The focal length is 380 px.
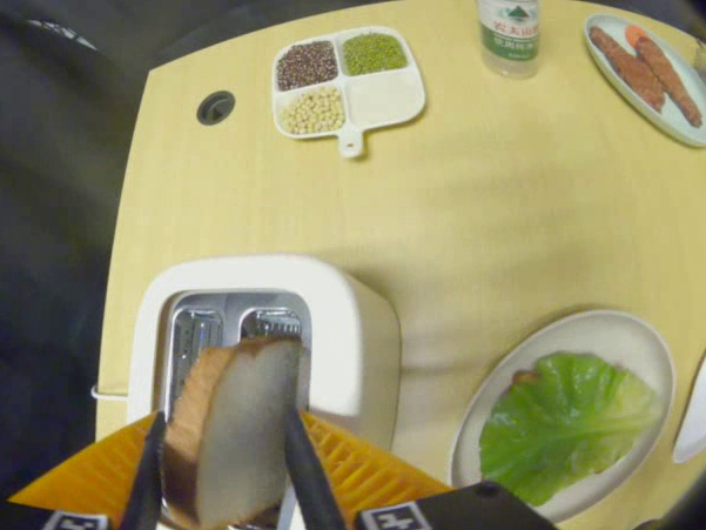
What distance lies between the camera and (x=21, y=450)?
439mm

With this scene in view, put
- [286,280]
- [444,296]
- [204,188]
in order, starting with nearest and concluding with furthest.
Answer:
[286,280] → [444,296] → [204,188]

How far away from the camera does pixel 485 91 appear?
348 millimetres

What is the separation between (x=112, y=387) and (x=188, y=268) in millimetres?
319

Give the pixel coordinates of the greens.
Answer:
(565, 424)

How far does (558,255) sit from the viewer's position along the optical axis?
0.983ft

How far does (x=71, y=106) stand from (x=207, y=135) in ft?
0.937

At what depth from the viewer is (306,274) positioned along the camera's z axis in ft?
0.532

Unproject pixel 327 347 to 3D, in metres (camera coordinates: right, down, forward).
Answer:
(-0.009, 0.038, 0.152)

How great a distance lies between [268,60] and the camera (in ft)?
1.404

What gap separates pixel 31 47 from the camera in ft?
1.102

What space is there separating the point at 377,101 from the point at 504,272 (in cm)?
21.5

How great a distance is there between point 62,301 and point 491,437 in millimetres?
657

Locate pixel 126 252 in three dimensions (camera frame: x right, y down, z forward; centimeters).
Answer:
(-27.2, -1.9, 40.9)

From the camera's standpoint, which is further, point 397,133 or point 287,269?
point 397,133

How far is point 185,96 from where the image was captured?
449mm

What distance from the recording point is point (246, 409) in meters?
0.125

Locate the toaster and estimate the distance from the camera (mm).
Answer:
[354, 336], 153 mm

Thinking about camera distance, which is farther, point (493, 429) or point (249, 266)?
point (493, 429)
